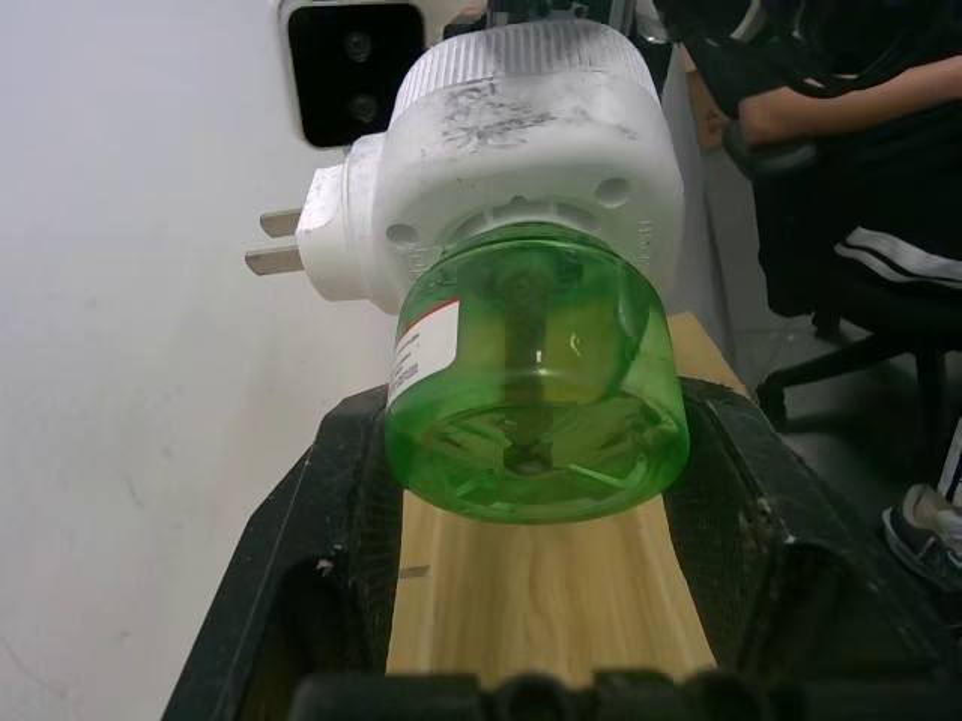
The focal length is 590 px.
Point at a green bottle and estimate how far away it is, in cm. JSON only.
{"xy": [535, 412], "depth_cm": 7.2}
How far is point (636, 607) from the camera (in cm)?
34.1
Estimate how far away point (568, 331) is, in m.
0.073
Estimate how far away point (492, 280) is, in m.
0.079
